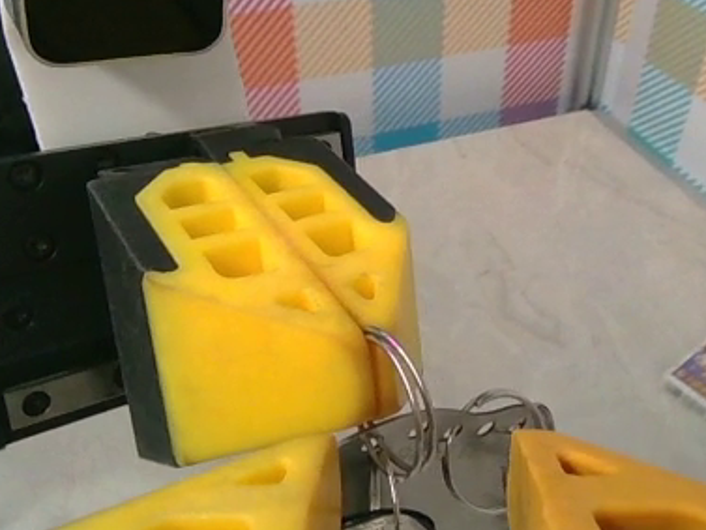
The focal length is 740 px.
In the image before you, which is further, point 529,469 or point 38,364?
point 38,364

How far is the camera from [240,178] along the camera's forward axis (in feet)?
0.486

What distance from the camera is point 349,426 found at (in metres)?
0.116

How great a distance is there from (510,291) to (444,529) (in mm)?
542

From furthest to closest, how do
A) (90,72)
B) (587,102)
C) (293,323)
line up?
(587,102) → (90,72) → (293,323)

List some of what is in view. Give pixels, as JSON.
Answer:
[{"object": "keyring", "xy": [411, 377]}]

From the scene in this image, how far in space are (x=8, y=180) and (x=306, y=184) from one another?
0.061 meters

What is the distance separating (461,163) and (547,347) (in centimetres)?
27.5

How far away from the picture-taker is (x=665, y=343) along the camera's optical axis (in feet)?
1.968

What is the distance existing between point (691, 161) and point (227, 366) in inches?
31.12

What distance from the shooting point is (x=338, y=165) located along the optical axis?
15.7 cm

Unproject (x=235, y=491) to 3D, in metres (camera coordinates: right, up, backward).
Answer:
(-0.012, -0.023, -0.079)

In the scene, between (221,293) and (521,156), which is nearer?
(221,293)

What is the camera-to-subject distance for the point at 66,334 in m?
0.170

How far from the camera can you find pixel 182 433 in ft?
0.415

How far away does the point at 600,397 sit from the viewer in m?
0.564

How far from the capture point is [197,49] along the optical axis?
0.167 m

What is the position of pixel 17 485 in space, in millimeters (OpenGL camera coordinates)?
(-225, -148, -529)
